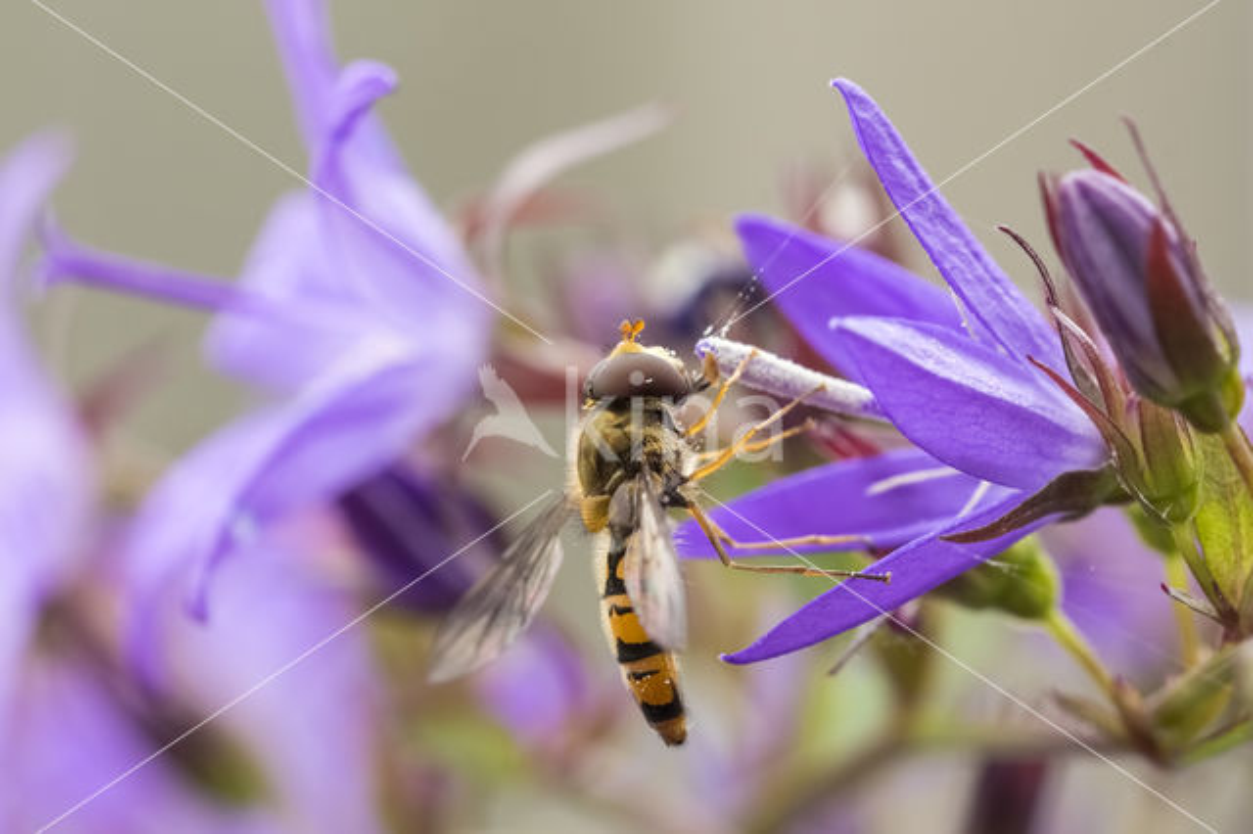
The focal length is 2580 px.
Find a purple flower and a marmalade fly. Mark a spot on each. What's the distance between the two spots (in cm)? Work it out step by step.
Purple flower: pixel (919, 394), depth ≈ 6.2 cm
Marmalade fly: pixel (629, 521), depth ≈ 7.2 cm
Gap across the image ≈ 0.8 cm
Depth gap = 7.2 - 6.2 = 1.0 cm
Straight-line distance = √(gap across the image² + depth gap²) = √(0.8² + 1.0²) = 1.3 cm
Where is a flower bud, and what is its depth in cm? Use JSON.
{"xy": [1148, 294], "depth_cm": 6.1}
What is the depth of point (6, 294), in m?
0.103
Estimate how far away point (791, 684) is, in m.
0.095
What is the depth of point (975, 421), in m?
0.063
